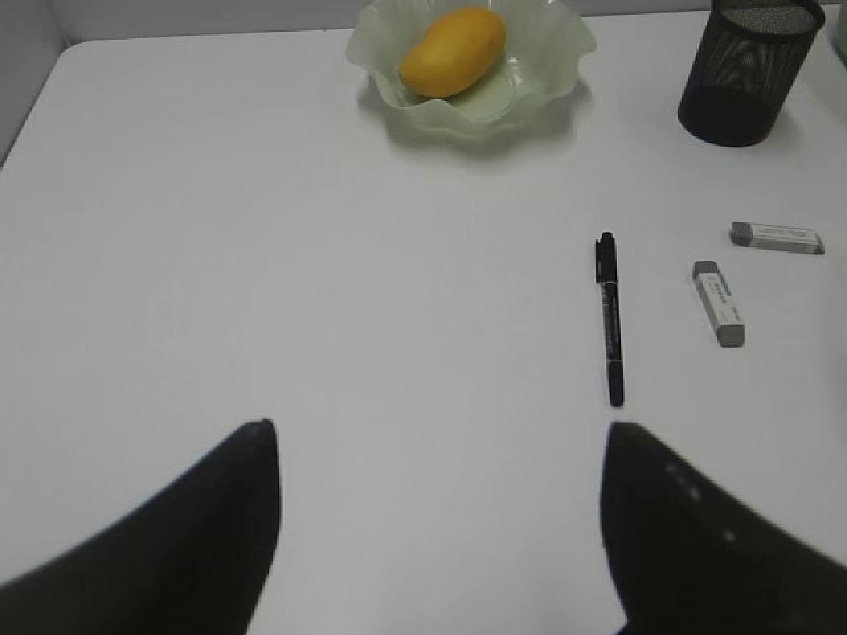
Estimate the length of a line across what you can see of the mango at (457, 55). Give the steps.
Physical span ≈ 6.2 cm
Endpoints: (427, 29), (481, 76)
Span in the image = √((481 − 427)² + (76 − 29)²) = 72 px
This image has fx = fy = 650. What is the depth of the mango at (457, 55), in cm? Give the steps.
Depth = focal length × physical span ÷ span in the image = 650 × 6.2 ÷ 72 = 56.0 cm
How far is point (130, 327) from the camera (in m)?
0.433
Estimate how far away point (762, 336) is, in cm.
42.7
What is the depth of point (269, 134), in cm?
56.7
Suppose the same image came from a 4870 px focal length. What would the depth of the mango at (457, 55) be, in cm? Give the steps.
Depth = focal length × physical span ÷ span in the image = 4870 × 6.2 ÷ 72 = 419.4 cm
